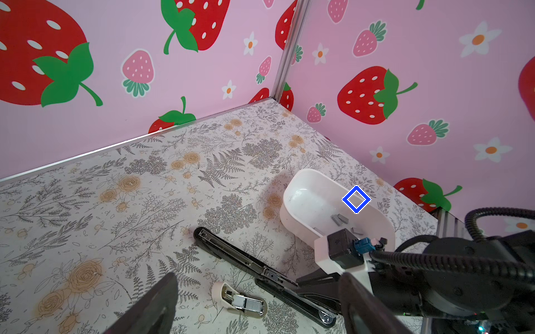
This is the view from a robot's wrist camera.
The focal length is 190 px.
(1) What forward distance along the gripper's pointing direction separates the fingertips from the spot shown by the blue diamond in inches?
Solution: 12.4 inches
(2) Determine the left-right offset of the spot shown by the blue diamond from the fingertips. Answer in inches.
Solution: Right by 9.4 inches
